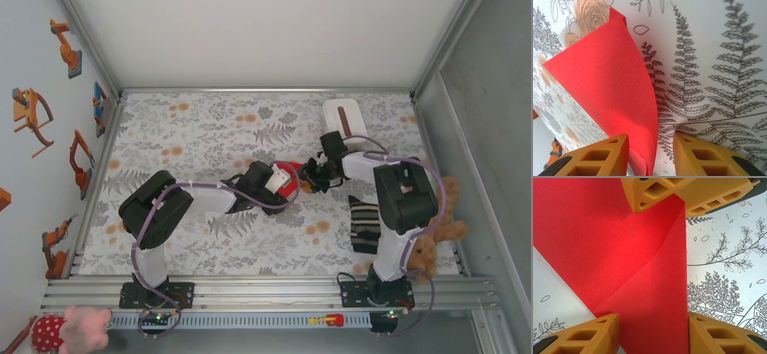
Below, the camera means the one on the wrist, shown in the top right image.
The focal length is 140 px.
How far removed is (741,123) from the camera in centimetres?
6.1

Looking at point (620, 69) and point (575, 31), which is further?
point (575, 31)

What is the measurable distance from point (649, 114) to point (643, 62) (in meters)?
0.032

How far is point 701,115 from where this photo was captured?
2.84 inches

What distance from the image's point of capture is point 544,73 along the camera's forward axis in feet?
0.680

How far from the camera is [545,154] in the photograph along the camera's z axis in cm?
83.3

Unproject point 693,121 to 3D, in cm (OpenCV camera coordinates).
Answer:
(2.3, 1.8, 7.7)

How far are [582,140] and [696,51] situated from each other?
0.292 meters

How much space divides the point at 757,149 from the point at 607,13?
0.318 feet

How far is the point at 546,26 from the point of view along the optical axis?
0.129m

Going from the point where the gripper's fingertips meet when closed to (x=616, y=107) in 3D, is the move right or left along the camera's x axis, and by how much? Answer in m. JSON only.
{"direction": "left", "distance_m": 0.026}

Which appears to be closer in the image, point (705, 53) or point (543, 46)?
point (705, 53)

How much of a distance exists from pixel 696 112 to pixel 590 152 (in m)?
0.056

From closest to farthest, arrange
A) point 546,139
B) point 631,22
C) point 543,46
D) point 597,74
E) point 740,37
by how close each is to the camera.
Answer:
point 740,37 → point 631,22 → point 597,74 → point 543,46 → point 546,139

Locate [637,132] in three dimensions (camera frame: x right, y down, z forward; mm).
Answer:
(-10, 34, 109)

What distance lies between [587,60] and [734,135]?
0.308 feet

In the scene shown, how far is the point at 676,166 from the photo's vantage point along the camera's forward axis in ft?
0.264

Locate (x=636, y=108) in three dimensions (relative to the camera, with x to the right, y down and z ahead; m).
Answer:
(-0.009, 0.013, 0.093)

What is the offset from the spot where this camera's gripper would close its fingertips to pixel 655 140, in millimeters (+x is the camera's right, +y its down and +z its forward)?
(3, 2, 5)

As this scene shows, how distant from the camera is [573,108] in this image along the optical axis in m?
0.206

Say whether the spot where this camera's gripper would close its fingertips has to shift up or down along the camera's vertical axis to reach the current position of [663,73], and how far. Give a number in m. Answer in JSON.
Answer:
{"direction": "up", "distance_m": 0.042}

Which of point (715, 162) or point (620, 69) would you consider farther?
point (620, 69)

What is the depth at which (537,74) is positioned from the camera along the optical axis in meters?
0.239

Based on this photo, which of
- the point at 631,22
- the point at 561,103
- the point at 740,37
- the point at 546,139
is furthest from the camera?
the point at 546,139

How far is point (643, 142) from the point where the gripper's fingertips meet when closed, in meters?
0.021

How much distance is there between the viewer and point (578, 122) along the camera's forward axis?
22.9 cm
